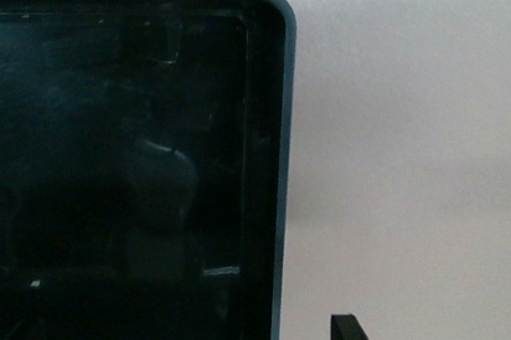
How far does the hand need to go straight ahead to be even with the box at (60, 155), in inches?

About 4.8 inches.

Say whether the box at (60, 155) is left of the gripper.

Yes.

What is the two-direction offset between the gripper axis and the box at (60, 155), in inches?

Left: 3.2 inches, up: 1.6 inches.

